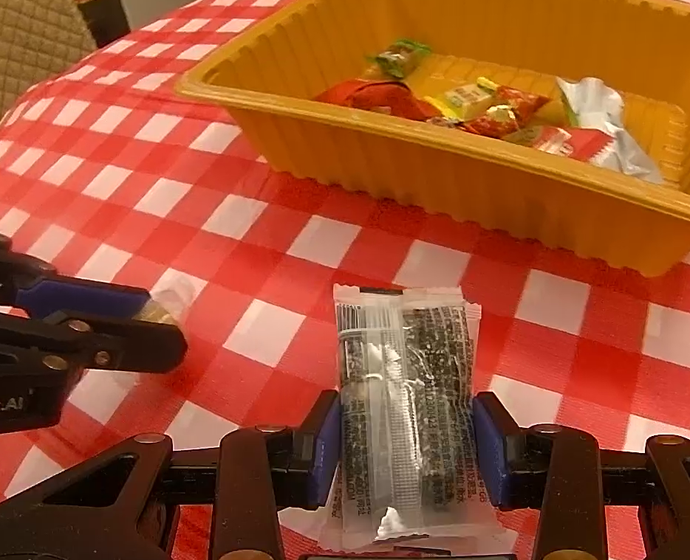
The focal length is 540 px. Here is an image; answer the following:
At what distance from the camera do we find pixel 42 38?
83.9cm

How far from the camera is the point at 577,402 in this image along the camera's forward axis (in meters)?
0.187

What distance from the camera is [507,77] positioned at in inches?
13.27

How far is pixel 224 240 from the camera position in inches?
10.77

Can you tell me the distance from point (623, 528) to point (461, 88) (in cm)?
25.2

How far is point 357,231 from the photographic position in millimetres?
262

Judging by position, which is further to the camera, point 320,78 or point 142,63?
point 142,63

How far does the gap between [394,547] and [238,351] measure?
4.98 inches

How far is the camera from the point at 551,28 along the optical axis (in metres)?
0.314

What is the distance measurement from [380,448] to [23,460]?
174mm

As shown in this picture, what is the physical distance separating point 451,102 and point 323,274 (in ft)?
0.434

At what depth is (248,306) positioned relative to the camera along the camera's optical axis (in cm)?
24.3

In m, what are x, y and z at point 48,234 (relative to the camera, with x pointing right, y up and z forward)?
(-0.183, 0.027, 0.304)

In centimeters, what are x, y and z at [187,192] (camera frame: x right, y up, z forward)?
(-9.1, 4.9, 30.4)

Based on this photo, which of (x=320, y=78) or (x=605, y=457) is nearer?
(x=605, y=457)

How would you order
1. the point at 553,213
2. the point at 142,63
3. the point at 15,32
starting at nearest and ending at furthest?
the point at 553,213 → the point at 142,63 → the point at 15,32

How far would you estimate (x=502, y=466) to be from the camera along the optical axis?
0.307 ft

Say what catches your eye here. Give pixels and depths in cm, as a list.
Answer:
- dark sesame-type snack packet [404, 395]: 13.6 cm
